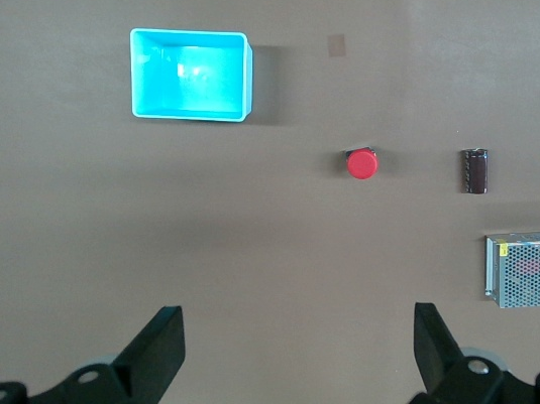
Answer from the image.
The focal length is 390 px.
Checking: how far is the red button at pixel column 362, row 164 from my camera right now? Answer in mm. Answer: 490
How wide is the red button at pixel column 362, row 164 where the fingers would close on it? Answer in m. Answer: 0.039
